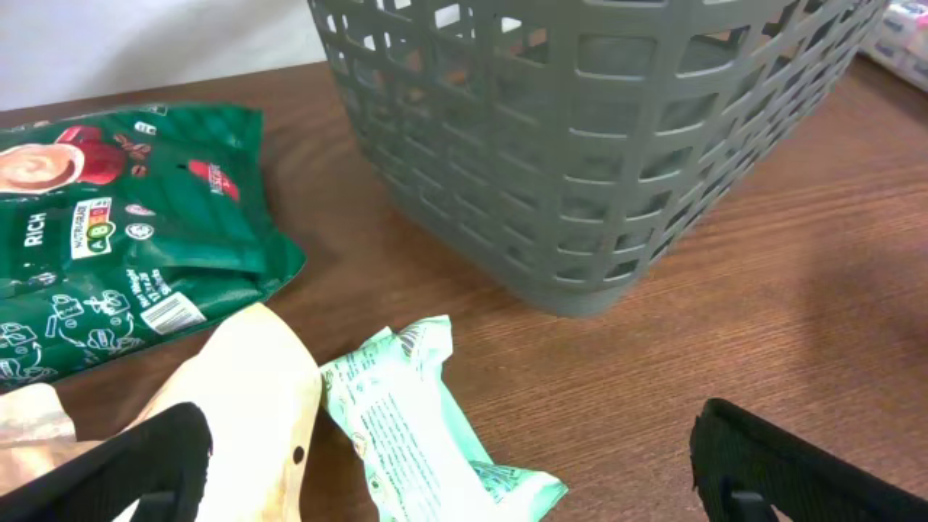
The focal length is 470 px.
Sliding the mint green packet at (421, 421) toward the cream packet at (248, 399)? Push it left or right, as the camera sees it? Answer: left
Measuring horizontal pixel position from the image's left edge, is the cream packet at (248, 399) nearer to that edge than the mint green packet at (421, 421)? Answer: yes
